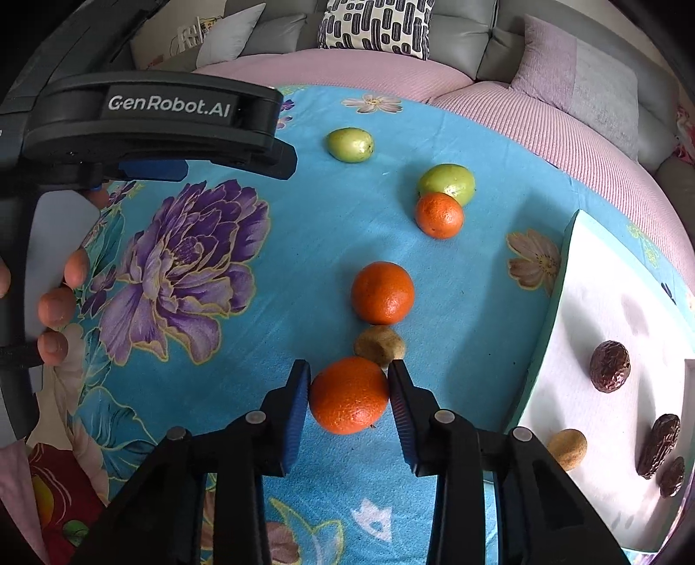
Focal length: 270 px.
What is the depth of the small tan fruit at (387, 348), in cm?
13.8
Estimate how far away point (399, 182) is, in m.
0.22
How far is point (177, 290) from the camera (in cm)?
17.0
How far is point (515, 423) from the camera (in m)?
0.10
